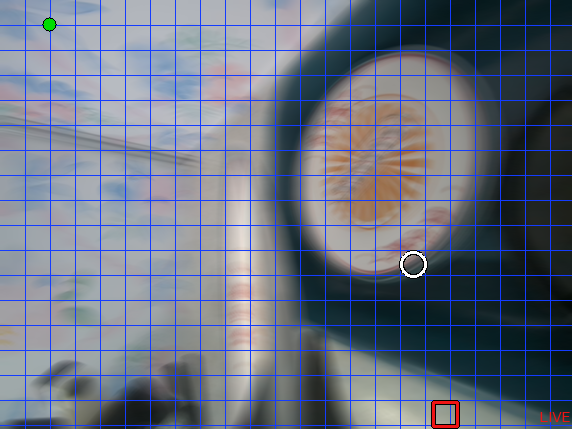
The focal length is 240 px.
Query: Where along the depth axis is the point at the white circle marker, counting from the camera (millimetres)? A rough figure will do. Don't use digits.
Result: One hundred seventy-two millimetres.
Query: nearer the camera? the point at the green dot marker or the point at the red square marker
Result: The point at the red square marker.
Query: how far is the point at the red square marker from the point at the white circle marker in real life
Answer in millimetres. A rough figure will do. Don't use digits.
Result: One hundred twenty-one millimetres.
